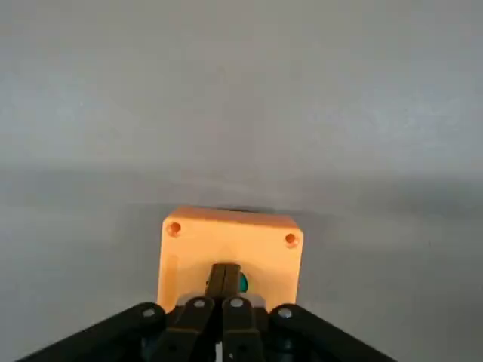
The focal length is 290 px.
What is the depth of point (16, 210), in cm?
23.5
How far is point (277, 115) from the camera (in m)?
0.228
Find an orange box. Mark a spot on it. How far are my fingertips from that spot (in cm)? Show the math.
Where the fingertips would meet: at (227, 280), depth ≈ 15.6 cm
Orange box: at (200, 237), depth ≈ 16.1 cm
Ahead = object depth - fingertip depth = 16.1 - 15.6 = 0.5 cm
Right of the fingertips ≈ -1.5 cm
Down from the fingertips ≈ -2.2 cm
Straight-line distance = sqrt(ahead^2 + right^2 + down^2) = sqrt(0.5^2 + (-1.5)^2 + (-2.2)^2) = 2.7 cm
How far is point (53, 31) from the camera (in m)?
0.221
